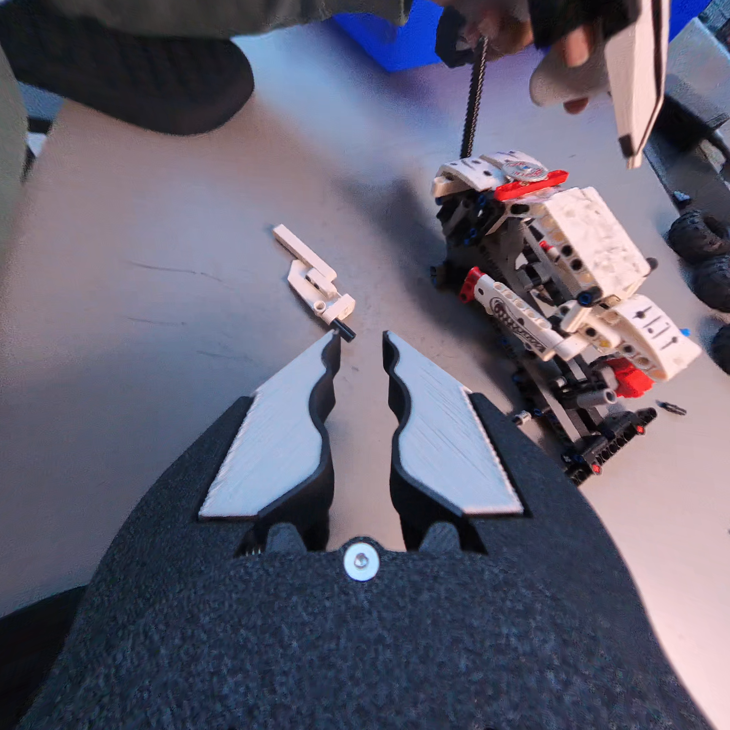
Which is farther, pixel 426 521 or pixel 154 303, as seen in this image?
pixel 154 303

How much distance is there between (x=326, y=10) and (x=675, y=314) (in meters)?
0.37

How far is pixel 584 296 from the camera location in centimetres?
14.2

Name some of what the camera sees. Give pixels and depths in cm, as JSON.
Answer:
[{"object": "small white assembly", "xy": [312, 276], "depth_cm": 20.0}]

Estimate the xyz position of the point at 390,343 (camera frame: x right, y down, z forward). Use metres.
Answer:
(0.010, -0.009, 0.124)

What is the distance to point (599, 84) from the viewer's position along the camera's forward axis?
0.588 feet

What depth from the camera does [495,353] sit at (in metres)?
0.22

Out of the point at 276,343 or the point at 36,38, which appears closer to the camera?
the point at 276,343

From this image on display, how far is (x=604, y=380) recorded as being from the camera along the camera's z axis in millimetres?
159

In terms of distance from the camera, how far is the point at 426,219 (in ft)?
0.83

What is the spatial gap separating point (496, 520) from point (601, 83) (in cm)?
25.4

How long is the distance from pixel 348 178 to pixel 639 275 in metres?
0.21

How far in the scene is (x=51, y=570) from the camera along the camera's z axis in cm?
12.7

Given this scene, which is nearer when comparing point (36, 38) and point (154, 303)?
point (154, 303)

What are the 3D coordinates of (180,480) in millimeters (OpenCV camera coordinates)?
(-42, 26, 69)

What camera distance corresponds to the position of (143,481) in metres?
0.14

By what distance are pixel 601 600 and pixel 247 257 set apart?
0.22m

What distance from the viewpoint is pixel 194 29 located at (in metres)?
0.23
